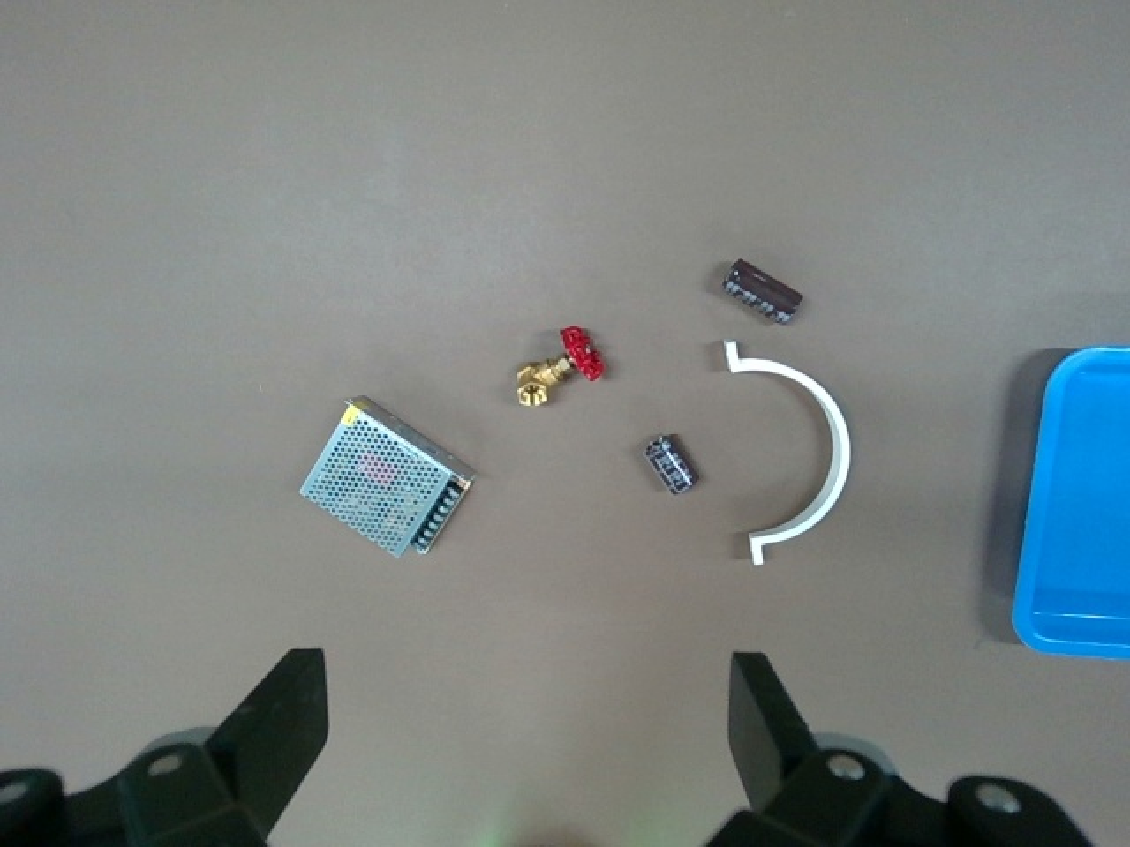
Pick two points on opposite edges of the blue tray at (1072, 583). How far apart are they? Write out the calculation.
True size ~ 25.5 cm
Opposite edges: (1071, 355), (1071, 653)
Apparent size = 653 - 355 = 298 px
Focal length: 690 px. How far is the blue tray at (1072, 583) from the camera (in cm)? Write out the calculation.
Distance from the camera = focal length * true size / apparent size = 690 * 25.5 / 298 = 59.0 cm
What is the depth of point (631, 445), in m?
0.61
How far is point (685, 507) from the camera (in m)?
0.62
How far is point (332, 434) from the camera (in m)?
0.61
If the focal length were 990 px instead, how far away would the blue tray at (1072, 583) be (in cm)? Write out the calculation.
Distance from the camera = focal length * true size / apparent size = 990 * 25.5 / 298 = 84.7 cm
